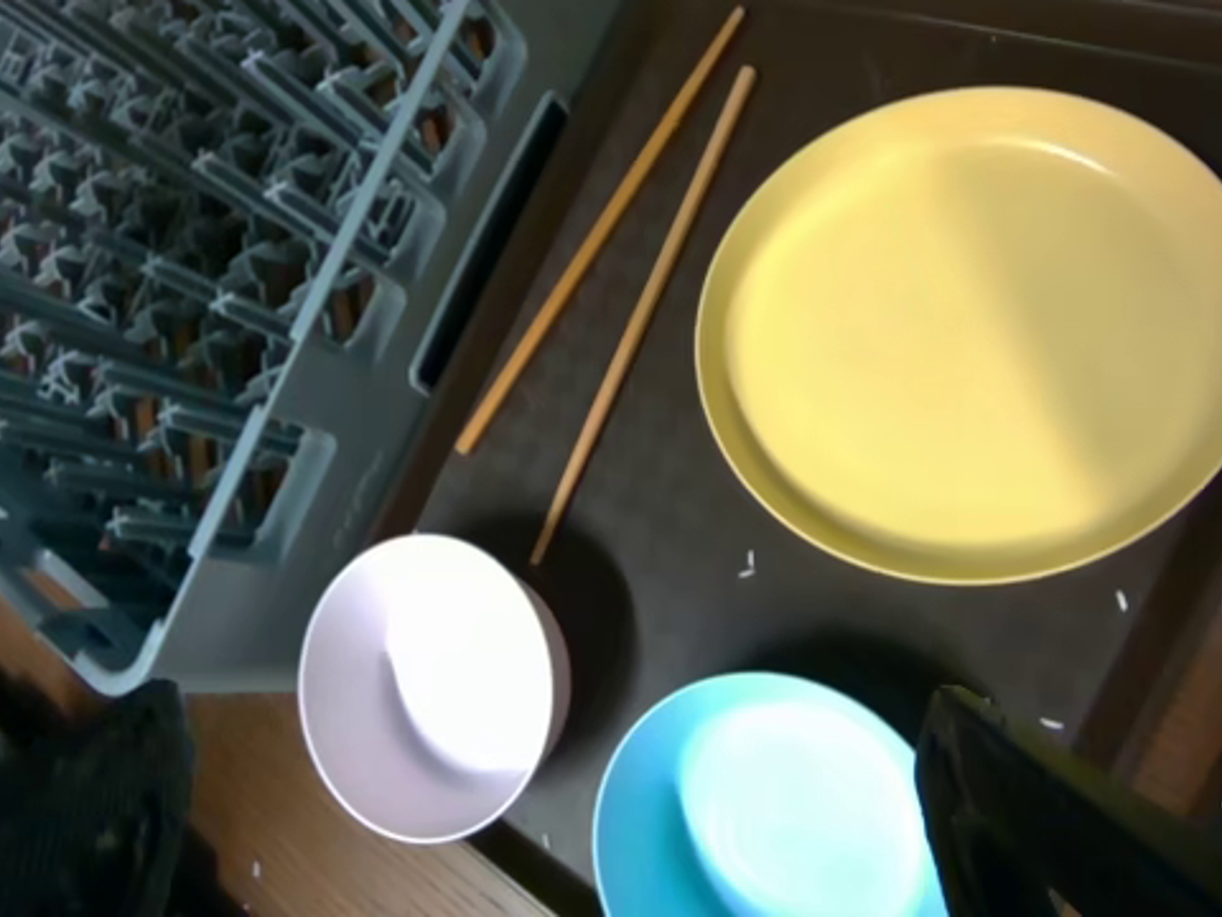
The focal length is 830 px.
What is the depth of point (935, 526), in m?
0.302
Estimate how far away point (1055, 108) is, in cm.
30.1
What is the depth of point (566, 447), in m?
0.370
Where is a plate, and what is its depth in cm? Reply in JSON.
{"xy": [986, 317], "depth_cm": 30.9}
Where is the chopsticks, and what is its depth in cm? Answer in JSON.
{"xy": [647, 294], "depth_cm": 36.5}
